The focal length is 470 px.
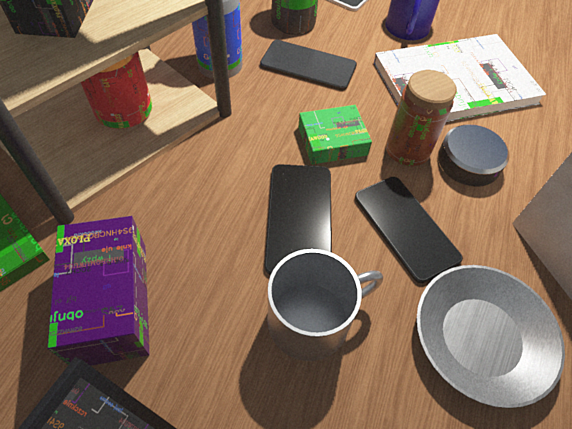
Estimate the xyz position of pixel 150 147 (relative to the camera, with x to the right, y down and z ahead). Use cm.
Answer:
(-18.0, -8.9, 61.8)

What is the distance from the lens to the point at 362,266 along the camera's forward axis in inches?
21.44

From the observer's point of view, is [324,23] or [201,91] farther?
[324,23]

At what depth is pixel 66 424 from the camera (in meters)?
0.30

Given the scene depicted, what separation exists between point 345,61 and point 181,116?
27.2cm

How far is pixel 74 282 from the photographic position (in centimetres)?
44.8

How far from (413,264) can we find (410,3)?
1.417ft

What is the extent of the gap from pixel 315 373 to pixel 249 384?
68 millimetres

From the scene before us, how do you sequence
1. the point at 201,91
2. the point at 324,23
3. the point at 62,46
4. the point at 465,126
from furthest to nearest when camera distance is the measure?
the point at 324,23 → the point at 201,91 → the point at 465,126 → the point at 62,46

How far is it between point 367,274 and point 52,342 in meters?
0.30

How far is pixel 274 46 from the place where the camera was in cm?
74.3

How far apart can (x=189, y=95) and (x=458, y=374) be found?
502 mm

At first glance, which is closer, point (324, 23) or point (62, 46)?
point (62, 46)

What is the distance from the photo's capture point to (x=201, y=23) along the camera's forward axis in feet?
2.08

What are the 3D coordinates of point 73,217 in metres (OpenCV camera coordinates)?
(-0.257, 0.003, 0.562)

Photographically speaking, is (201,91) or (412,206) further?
(201,91)

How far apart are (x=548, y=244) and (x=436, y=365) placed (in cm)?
20.7

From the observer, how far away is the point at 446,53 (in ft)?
2.41

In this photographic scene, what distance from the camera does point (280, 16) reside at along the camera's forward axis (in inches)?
29.46

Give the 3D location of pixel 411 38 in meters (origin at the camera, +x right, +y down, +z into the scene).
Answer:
(0.209, -0.293, 0.775)

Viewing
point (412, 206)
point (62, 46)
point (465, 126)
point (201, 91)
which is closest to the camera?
point (62, 46)

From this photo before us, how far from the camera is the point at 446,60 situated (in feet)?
2.38

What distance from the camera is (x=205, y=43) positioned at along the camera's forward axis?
0.66 m
